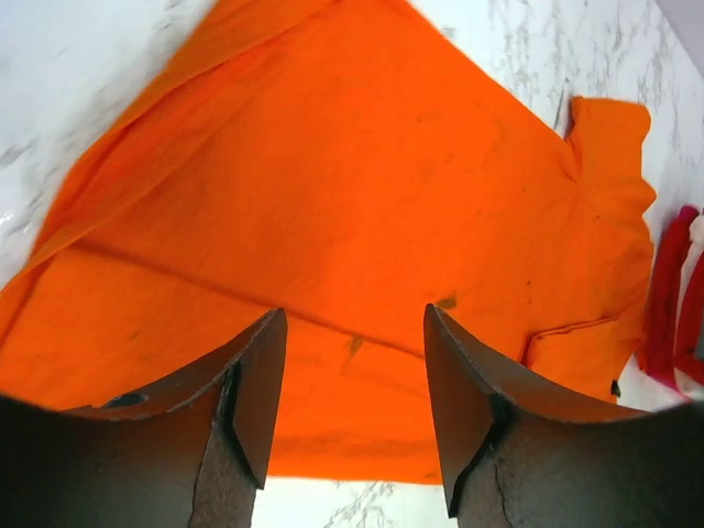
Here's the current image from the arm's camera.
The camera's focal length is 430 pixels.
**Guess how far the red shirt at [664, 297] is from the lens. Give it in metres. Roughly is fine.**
The depth is 0.52 metres.

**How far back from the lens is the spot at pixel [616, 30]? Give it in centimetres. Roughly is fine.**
The depth is 46 centimetres.

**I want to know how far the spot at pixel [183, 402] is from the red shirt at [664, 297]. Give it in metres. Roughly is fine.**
That's roughly 0.61 metres.

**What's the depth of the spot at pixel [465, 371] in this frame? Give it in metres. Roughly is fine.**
Estimated at 0.09 metres.

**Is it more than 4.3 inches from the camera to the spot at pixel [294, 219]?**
Yep

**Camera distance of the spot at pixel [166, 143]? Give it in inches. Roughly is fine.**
I'd say 9 inches.

